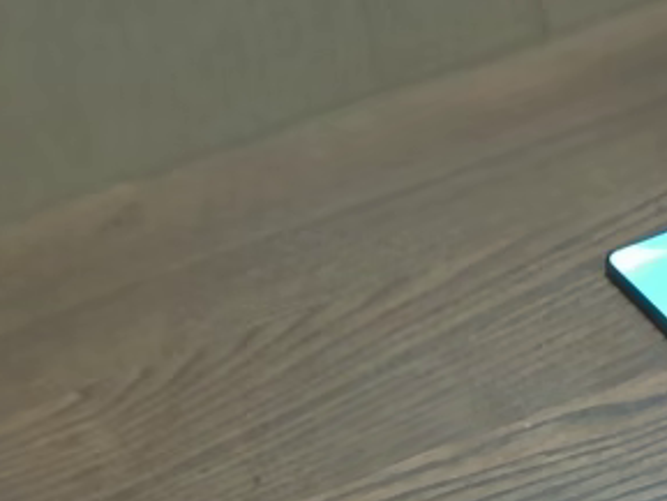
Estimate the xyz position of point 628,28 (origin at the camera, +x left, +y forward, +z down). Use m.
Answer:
(-0.241, 0.604, -0.181)

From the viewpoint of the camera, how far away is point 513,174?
1.530 feet

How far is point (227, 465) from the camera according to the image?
33.3 cm

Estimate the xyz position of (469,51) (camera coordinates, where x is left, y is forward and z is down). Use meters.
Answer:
(-0.115, 0.628, -0.168)

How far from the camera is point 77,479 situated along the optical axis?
34.9cm

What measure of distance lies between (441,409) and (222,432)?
101 mm

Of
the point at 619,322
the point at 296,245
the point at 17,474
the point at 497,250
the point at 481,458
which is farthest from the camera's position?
the point at 296,245

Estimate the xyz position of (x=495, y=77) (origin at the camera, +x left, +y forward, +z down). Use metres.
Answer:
(-0.129, 0.596, -0.139)

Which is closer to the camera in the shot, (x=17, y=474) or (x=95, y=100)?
(x=17, y=474)

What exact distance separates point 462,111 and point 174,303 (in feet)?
0.855

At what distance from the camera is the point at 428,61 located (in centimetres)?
62.4

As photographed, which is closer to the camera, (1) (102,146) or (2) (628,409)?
(2) (628,409)

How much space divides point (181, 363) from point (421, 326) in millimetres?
129

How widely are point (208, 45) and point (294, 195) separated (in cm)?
15.4

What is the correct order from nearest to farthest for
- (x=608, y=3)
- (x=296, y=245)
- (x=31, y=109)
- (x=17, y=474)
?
(x=17, y=474), (x=296, y=245), (x=31, y=109), (x=608, y=3)

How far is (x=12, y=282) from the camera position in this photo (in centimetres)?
52.5

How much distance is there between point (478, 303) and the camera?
0.375 metres

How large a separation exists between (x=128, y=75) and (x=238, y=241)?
190mm

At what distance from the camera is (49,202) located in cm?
61.5

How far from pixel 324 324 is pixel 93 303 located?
166 millimetres

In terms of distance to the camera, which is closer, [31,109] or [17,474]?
[17,474]

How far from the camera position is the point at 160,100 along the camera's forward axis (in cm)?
59.4

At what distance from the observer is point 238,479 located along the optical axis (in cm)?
32.4
